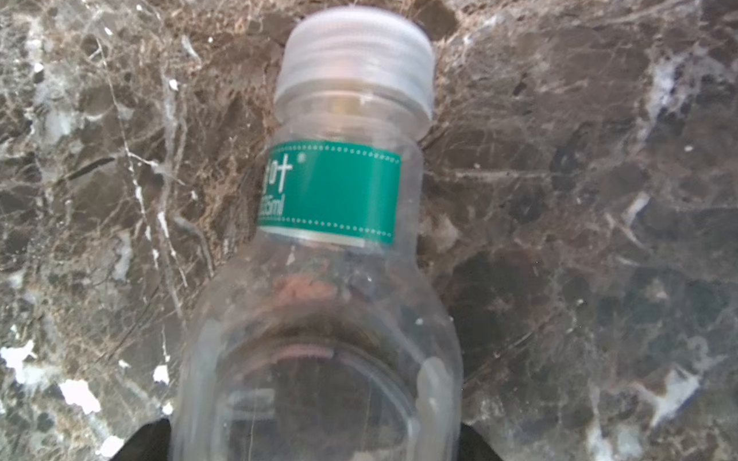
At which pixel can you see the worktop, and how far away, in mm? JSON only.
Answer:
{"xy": [650, 163], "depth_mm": 144}

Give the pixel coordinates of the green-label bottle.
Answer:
[323, 330]

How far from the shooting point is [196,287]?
0.122 metres

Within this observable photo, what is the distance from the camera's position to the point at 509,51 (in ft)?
0.458

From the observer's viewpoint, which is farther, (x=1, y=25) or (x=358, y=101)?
(x=1, y=25)

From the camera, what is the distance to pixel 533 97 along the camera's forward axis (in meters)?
0.140

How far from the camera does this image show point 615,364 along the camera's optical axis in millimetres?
139

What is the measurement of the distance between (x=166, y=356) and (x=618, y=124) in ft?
0.544

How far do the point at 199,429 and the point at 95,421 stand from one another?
0.244 feet

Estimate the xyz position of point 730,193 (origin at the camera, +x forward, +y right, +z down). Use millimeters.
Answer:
(146, 114, -12)

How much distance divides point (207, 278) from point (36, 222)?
0.063 m

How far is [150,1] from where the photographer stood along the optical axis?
0.124 metres

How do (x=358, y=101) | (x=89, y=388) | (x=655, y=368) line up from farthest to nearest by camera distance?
(x=655, y=368) → (x=89, y=388) → (x=358, y=101)

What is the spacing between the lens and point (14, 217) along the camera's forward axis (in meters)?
0.115

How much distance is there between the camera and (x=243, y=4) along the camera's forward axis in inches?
5.06

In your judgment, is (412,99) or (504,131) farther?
(504,131)

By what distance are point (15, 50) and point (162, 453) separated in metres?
0.139

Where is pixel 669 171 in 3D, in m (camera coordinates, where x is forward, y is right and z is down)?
(0.144, 0.095, -0.018)

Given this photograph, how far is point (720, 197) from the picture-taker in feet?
0.479
